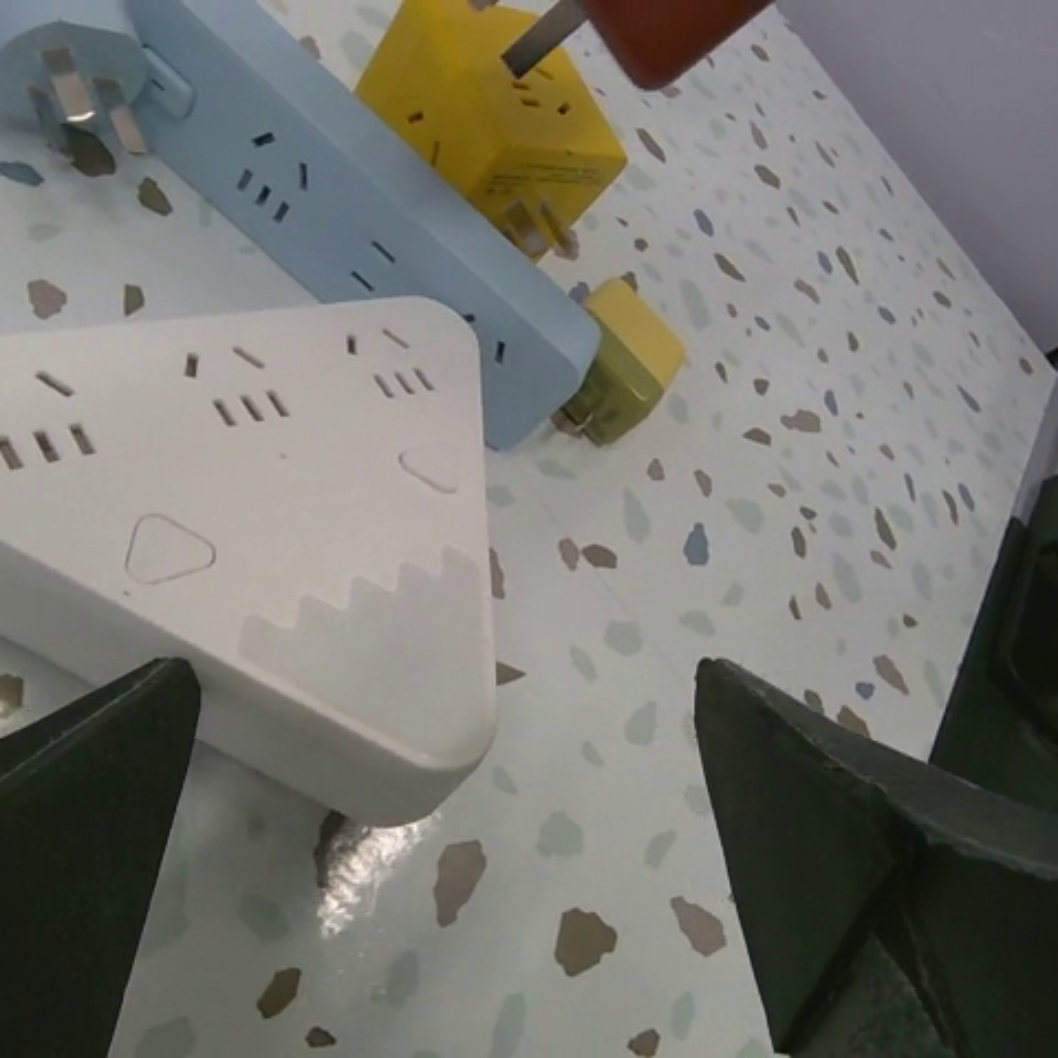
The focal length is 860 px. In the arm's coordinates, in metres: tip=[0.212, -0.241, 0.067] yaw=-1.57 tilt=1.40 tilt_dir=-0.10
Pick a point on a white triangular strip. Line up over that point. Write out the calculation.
White triangular strip: at (190, 508)
Going straight down, the gripper lands at: (401, 704)
Gap right in the picture ≈ -0.043 m
Gap up in the picture ≈ 0.032 m
Picture right, in the arm's axes = (cos(yaw), sin(yaw)) = (cos(-1.57), sin(-1.57)) = (0.001, -1.000)
Picture up, in the arm's axes = (-sin(yaw), cos(yaw)) = (1.000, 0.001)
Move = gap right × picture right + gap up × picture up = -0.043 × (0.001, -1.000) + 0.032 × (1.000, 0.001) = (0.032, 0.043) m
Target = tip + move = (0.212, -0.241) + (0.032, 0.043) = (0.244, -0.198) m
Distance to move = √(0.032² + 0.043²) = 0.054 m
Lined up before moving (within 0.02 m)? 0.054 ≥ 0.02, so no
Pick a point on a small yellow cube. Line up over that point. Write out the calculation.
Small yellow cube: at (629, 364)
Going straight down, the gripper lands at: (401, 704)
Gap right in the picture ≈ 0.083 m
Gap up in the picture ≈ 0.134 m
Picture right, in the arm's axes = (cos(yaw), sin(yaw)) = (cos(-1.57), sin(-1.57)) = (0.001, -1.000)
Picture up, in the arm's axes = (-sin(yaw), cos(yaw)) = (1.000, 0.001)
Move = gap right × picture right + gap up × picture up = 0.083 × (0.001, -1.000) + 0.134 × (1.000, 0.001) = (0.134, -0.083) m
Target = tip + move = (0.212, -0.241) + (0.134, -0.083) = (0.346, -0.324) m
Distance to move = √(0.134² + (-0.083)²) = 0.158 m
Lined up before moving (within 0.02 m)? 0.158 ≥ 0.02, so no
